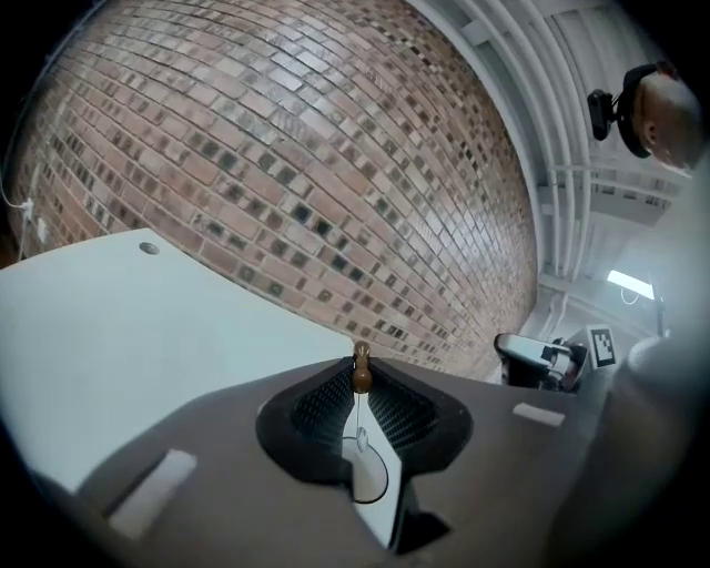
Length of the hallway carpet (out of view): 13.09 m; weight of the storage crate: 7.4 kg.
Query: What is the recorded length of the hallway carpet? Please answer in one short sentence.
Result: The hallway carpet is recorded as 13.09 m long.
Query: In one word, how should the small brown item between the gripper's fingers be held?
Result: Gently
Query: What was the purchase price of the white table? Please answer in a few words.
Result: The photo cannot show that.
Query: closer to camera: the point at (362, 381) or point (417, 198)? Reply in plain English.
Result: The point at (362, 381) is nearer the lens.
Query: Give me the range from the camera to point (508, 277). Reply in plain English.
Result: Looks like 112.9 cm.
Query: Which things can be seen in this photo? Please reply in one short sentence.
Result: A brick wall, a white table, a black gripper holding a small brown item, a ceiling light and part of a person's head are visible.
